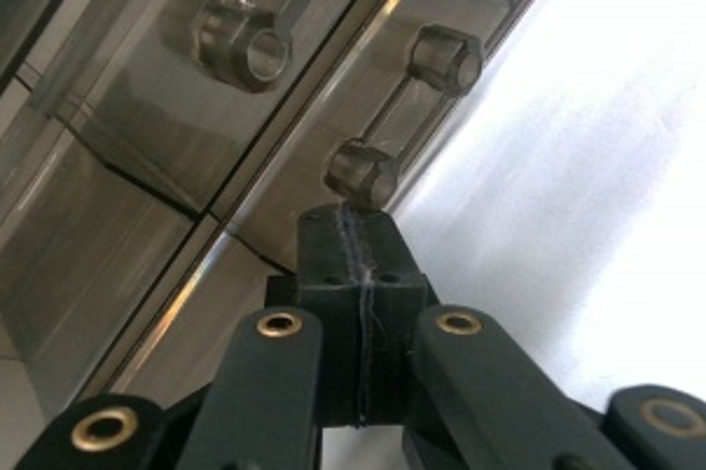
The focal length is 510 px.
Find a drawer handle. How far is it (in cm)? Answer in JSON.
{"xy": [368, 176], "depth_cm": 9.2}
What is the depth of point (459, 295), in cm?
9.5
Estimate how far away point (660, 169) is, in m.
0.084
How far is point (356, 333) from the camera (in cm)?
7.9
